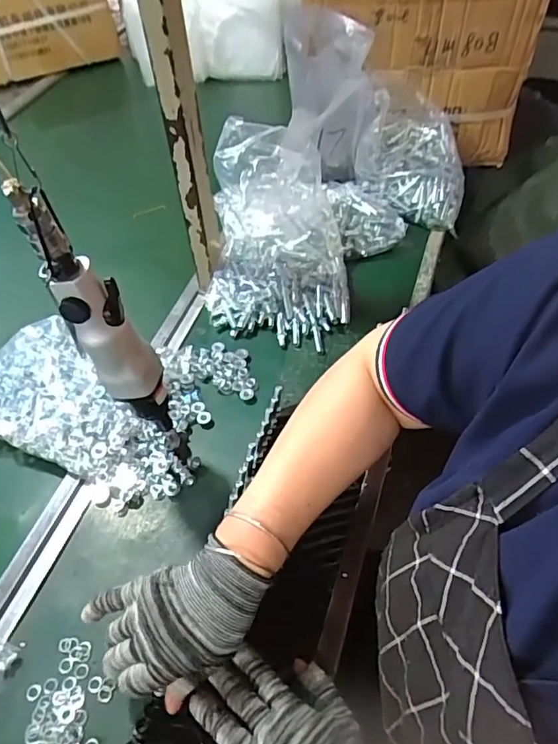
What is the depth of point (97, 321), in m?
0.429
